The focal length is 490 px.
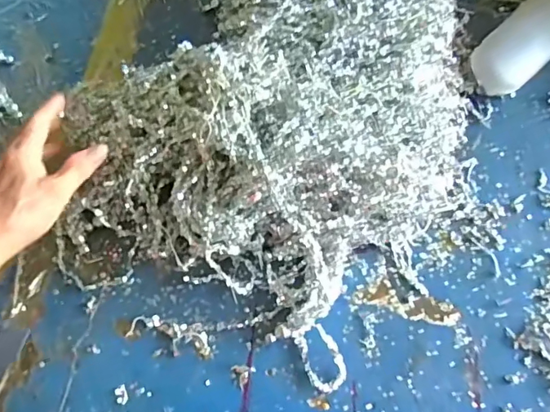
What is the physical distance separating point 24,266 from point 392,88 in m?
0.373

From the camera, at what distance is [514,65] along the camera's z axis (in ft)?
1.685

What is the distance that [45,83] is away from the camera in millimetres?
536

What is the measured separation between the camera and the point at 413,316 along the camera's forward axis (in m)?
0.410

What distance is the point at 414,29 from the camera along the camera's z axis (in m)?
0.470

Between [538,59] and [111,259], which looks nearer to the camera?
[111,259]

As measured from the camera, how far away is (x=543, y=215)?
455mm

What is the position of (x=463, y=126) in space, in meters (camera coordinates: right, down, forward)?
(0.185, -0.079, 0.494)

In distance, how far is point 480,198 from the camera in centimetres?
46.2

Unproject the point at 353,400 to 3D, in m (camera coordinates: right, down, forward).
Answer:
(0.060, 0.151, 0.377)

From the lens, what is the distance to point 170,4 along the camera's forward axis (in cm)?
60.0

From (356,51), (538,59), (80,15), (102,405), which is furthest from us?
(80,15)

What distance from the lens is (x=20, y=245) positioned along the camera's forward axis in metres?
0.336

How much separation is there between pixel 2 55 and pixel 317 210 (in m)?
0.413

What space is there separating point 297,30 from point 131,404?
363 mm

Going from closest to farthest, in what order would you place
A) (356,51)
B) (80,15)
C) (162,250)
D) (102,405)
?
(102,405), (162,250), (356,51), (80,15)

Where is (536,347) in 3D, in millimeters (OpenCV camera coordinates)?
(207, 113, 395)

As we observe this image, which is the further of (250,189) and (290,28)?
(290,28)

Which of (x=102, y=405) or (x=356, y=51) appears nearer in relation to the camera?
(x=102, y=405)

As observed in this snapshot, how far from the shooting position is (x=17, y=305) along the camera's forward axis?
1.348ft

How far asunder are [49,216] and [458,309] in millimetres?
335

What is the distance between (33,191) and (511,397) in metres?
0.392

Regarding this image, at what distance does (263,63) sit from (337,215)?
143 millimetres
